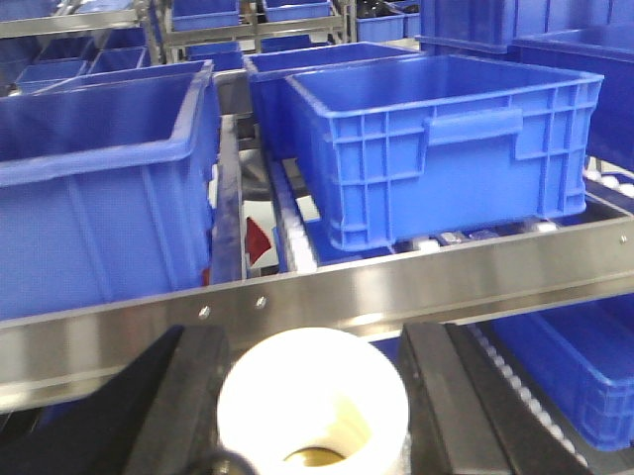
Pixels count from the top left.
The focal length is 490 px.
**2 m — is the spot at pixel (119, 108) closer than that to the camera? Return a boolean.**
True

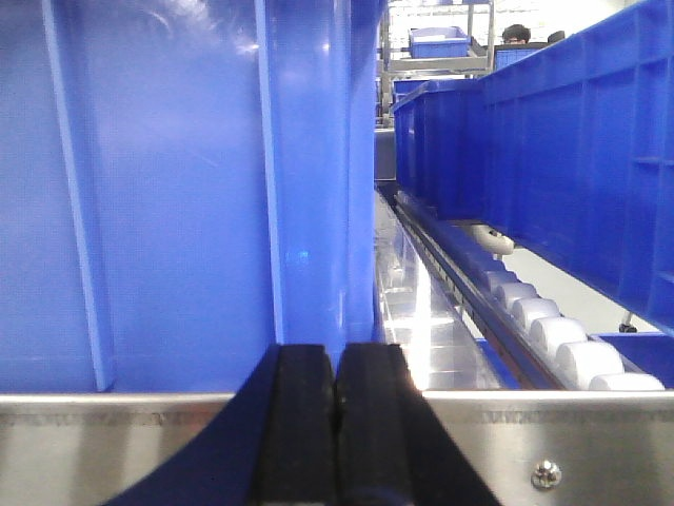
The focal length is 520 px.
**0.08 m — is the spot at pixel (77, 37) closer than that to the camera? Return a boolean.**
False

